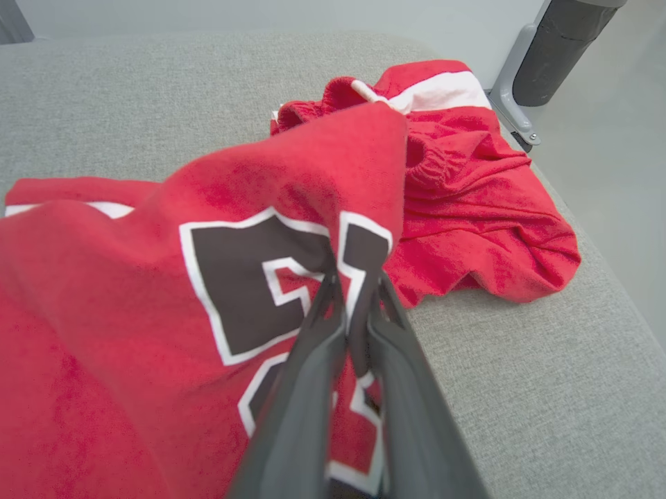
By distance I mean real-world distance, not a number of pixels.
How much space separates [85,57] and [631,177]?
1215mm

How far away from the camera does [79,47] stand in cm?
29.0

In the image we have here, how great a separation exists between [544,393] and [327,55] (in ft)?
1.071

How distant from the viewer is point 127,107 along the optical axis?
0.798ft

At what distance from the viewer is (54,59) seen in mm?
273

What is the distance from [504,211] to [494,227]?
11mm

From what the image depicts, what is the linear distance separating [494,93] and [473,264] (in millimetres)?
900

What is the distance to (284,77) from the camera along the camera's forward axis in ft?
0.954

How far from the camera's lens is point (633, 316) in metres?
0.214

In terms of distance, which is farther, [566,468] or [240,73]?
[240,73]

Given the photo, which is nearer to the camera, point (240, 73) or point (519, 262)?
point (519, 262)

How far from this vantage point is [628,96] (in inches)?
44.94

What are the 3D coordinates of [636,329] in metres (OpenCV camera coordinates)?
(0.195, 0.052, 0.209)

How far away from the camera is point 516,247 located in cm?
19.1

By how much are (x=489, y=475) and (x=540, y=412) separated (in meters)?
0.044

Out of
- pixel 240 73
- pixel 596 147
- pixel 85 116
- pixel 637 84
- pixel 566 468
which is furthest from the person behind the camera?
pixel 637 84

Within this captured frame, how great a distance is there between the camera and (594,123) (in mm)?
1031

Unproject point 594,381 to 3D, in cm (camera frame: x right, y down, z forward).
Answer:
(14.7, 7.5, 18.5)

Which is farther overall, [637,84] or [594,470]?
[637,84]

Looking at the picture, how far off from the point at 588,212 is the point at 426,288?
0.883 metres

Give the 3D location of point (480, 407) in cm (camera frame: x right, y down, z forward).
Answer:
(7.4, 8.0, 16.9)

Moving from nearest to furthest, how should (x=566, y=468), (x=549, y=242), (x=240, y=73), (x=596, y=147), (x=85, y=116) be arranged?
(x=566, y=468) → (x=549, y=242) → (x=85, y=116) → (x=240, y=73) → (x=596, y=147)

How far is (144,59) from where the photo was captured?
0.934 feet
